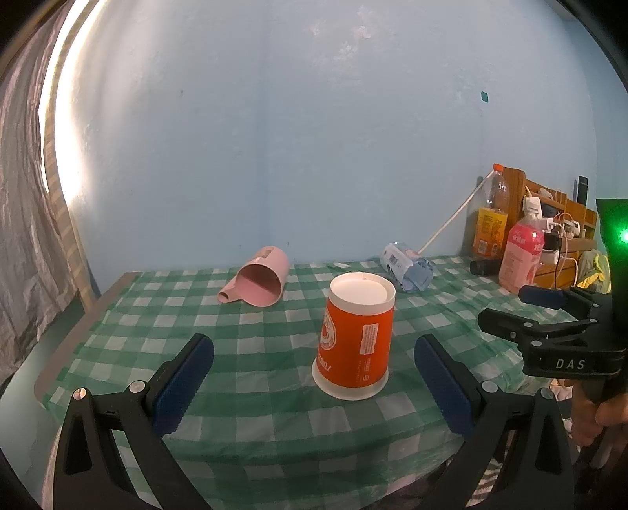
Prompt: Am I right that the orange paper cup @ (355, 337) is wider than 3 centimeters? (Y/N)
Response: Y.

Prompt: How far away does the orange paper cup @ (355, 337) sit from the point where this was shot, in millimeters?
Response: The depth is 197 millimeters.

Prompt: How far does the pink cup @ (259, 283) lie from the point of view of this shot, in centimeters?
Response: 40.7 centimeters from the camera.

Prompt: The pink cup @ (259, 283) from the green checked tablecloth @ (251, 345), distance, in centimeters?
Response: Roughly 13.7 centimeters in a straight line.

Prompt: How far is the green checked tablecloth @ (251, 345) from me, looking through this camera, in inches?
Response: Around 11.5 inches.

